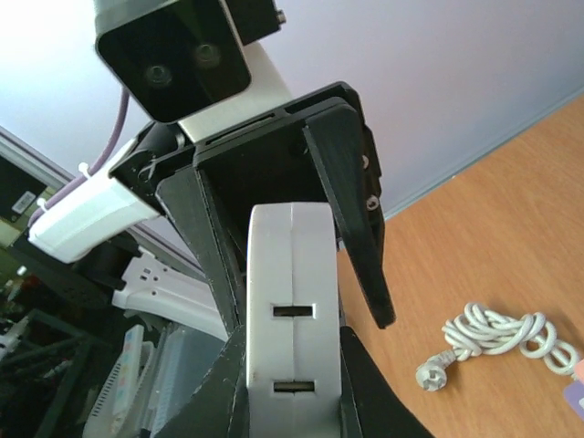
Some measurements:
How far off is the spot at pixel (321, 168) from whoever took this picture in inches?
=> I'd say 5.2 in.
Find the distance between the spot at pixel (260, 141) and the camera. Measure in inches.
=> The depth is 5.7 in.
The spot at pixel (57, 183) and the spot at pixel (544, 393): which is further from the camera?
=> The spot at pixel (57, 183).
